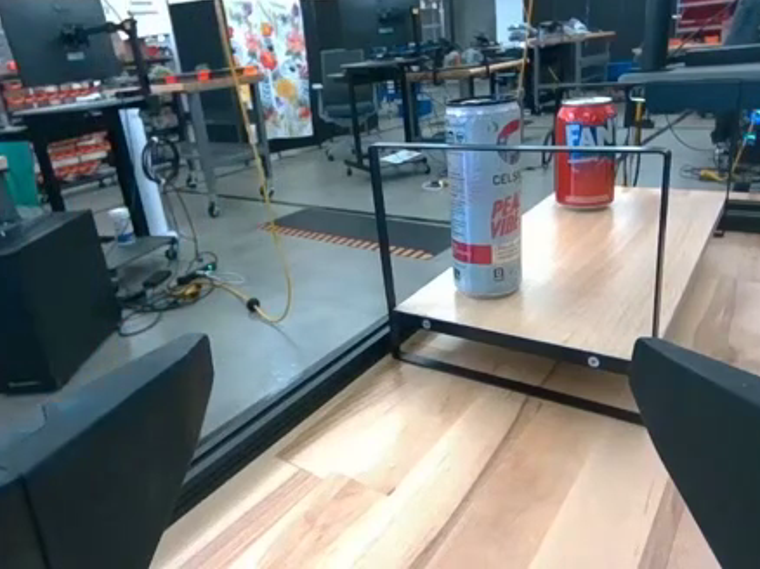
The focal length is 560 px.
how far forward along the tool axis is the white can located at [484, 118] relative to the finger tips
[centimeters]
32.4 cm
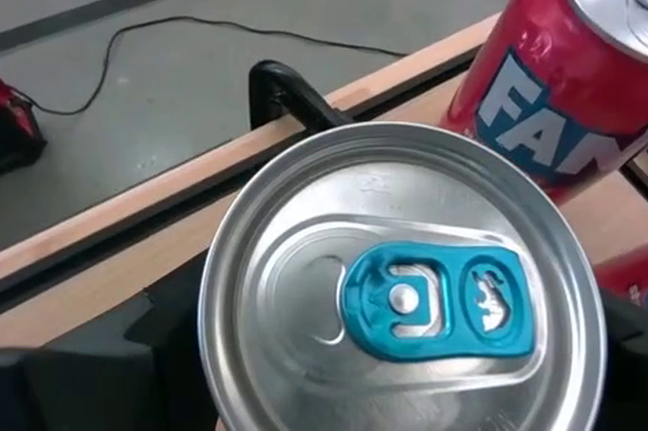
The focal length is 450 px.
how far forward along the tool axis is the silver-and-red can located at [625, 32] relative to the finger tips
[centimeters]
2.4 cm
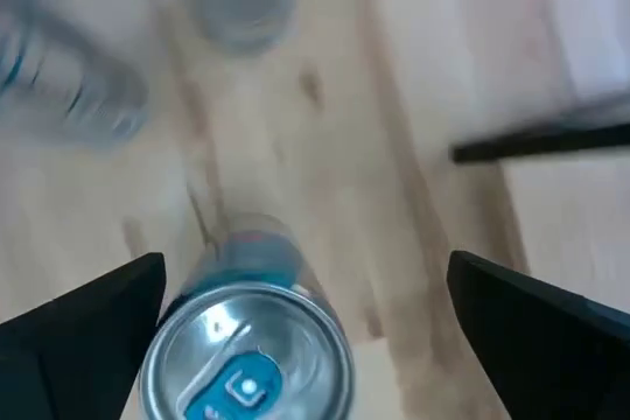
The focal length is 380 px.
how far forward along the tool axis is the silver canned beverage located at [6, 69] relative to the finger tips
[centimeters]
1.4 cm
